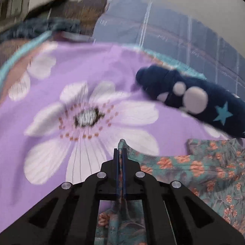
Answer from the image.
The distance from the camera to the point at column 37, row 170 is 4.8 inches.
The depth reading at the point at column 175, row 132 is 7.2 inches.
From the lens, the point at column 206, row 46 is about 21.1 inches away.
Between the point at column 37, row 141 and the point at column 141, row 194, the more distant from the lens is the point at column 37, row 141.
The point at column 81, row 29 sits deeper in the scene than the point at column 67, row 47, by 10.6 inches.
